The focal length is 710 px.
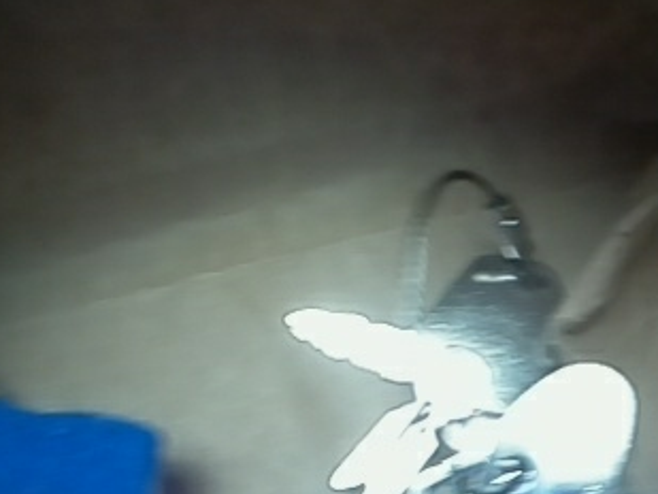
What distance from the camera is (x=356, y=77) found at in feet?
0.43

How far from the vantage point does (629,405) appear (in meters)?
0.11

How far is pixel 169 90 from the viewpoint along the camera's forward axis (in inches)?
4.92

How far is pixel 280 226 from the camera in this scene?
13.2 cm

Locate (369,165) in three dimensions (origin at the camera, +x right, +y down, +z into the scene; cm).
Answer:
(0.8, -1.6, 13.5)

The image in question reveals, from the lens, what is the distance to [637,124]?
5.45 inches

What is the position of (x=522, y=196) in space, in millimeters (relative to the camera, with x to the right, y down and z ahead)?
(37, -10, 135)

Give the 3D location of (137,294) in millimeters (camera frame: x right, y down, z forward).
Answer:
(-35, 9, 129)

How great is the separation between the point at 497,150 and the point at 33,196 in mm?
87

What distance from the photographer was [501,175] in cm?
13.7

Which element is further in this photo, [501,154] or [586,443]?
[501,154]

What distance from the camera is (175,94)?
126 millimetres

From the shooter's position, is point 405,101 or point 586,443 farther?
point 405,101

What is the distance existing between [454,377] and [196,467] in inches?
1.84

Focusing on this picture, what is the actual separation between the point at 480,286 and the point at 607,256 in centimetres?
2.3

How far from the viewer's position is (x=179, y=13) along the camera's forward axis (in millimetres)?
118

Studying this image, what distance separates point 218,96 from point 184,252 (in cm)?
2.9

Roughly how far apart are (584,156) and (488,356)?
4.6 centimetres

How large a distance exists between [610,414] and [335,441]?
46 millimetres

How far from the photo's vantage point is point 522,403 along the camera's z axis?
0.12 meters
